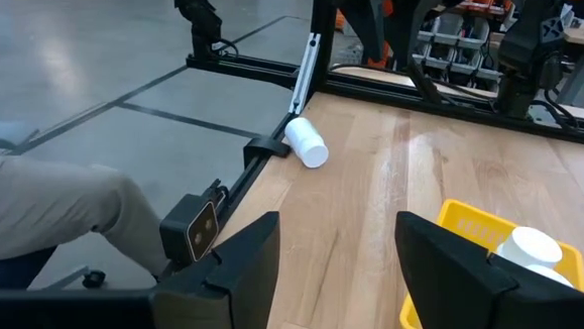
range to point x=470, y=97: 624 mm
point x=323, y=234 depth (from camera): 340 mm
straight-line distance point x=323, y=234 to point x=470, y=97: 472 mm
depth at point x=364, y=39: 319 mm
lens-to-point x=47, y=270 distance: 1151 mm
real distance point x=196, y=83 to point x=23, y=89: 1201 mm
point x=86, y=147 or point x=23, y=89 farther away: point x=23, y=89
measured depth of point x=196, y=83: 2704 mm
